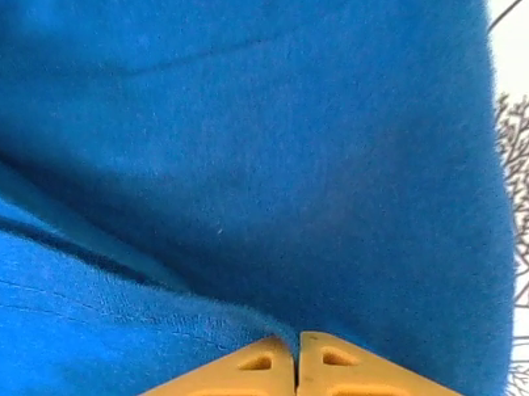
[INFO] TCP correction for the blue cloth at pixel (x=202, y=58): Left: 2 centimetres, up: 5 centimetres
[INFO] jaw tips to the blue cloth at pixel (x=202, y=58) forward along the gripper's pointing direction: 3 centimetres
